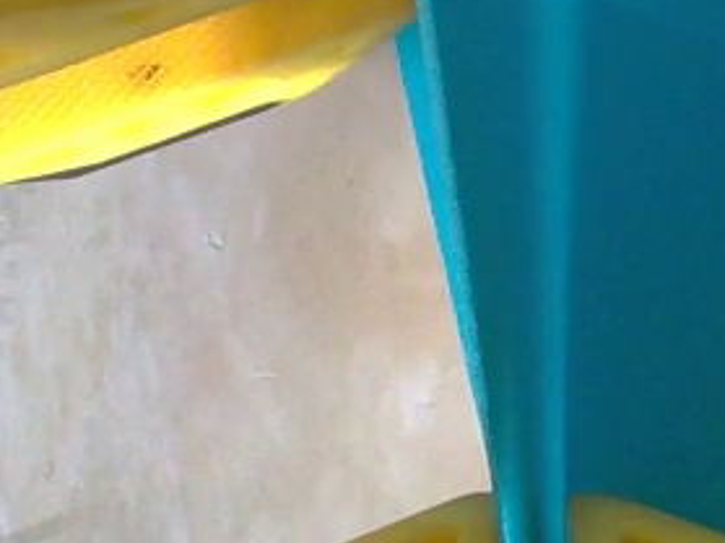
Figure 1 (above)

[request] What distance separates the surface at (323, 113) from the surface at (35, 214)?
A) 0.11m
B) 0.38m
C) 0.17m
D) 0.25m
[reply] C
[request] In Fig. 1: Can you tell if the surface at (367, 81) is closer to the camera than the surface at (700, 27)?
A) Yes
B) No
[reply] B
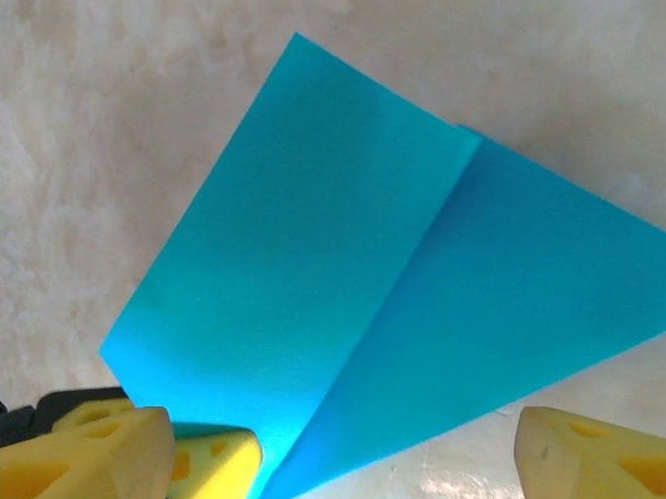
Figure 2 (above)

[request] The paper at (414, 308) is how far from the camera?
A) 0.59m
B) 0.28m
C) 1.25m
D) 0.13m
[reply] D
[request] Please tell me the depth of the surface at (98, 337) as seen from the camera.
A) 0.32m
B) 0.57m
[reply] A
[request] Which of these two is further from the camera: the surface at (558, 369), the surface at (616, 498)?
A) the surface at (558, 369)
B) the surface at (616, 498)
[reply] A
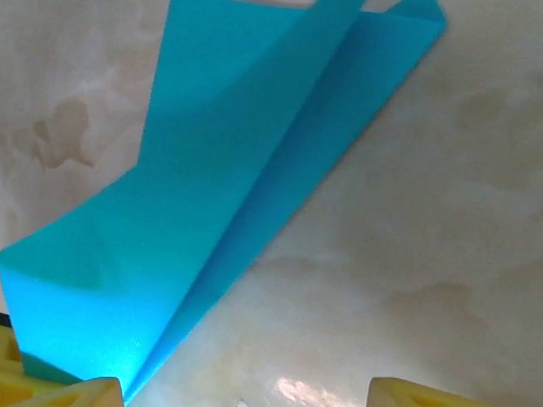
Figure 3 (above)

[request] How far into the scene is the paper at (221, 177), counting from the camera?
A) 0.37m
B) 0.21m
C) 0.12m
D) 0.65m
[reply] C
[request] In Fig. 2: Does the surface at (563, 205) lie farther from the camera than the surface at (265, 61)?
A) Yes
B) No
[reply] B
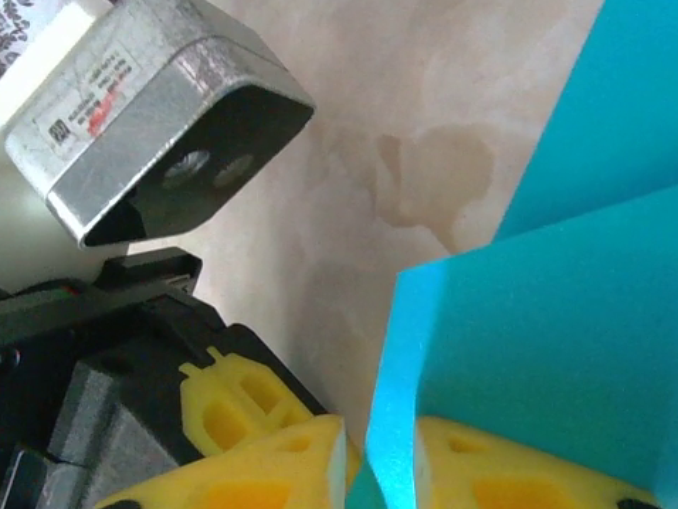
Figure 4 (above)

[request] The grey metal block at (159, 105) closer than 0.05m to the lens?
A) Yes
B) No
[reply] B
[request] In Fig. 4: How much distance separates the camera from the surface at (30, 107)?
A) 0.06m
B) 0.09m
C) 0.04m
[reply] B
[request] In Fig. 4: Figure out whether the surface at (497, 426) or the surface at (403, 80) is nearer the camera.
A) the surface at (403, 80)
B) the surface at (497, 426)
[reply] B
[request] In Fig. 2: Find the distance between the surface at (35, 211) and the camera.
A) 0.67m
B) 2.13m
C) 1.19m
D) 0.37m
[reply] D
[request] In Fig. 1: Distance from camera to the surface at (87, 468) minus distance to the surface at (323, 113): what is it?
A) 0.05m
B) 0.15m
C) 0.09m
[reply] C
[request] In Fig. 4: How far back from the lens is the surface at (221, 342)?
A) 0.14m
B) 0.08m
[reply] A
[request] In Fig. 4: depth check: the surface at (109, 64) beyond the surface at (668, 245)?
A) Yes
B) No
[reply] A
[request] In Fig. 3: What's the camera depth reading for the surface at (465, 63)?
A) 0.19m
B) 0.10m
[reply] B
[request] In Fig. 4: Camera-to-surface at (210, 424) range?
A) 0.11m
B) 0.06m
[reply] A
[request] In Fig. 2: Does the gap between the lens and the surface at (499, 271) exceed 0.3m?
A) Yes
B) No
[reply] B
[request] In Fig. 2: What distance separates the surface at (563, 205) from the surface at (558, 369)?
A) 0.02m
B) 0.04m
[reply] B
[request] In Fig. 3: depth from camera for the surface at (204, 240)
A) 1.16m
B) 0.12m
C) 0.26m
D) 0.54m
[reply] B
